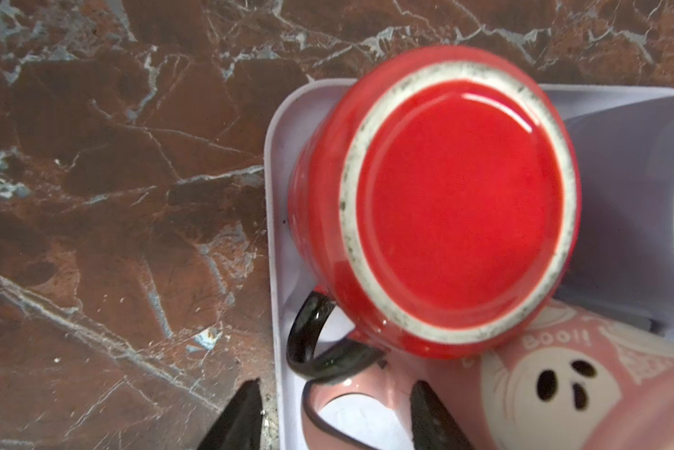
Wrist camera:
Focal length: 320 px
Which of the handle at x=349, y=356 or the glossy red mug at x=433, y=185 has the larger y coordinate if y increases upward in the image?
the glossy red mug
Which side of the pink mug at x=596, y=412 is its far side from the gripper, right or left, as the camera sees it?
right
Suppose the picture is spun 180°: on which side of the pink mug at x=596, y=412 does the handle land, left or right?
right
